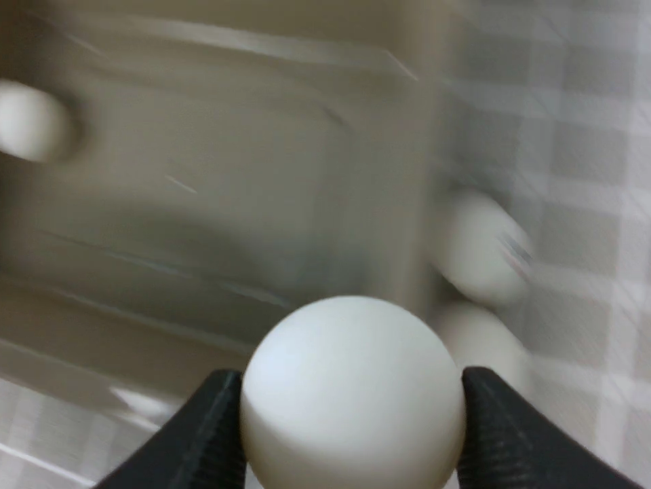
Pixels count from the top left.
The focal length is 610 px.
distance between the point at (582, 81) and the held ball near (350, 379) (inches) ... 11
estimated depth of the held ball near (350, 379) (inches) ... 4
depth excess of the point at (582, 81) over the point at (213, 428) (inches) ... 9
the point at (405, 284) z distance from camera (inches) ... 9
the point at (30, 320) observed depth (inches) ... 12
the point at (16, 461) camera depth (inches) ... 13
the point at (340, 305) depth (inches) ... 4
